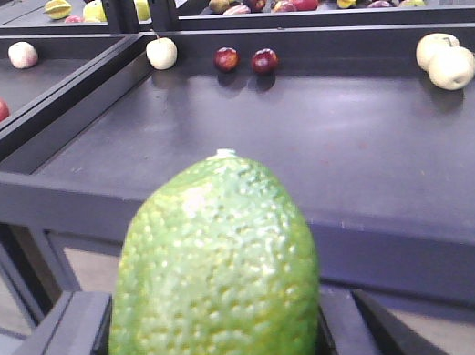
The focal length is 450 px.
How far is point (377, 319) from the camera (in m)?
0.102
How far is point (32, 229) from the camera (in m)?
0.927
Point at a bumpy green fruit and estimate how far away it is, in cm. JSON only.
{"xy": [214, 327], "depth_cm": 9.7}
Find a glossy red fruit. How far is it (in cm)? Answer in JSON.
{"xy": [264, 59], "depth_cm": 106.1}
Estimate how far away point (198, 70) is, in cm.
119.0
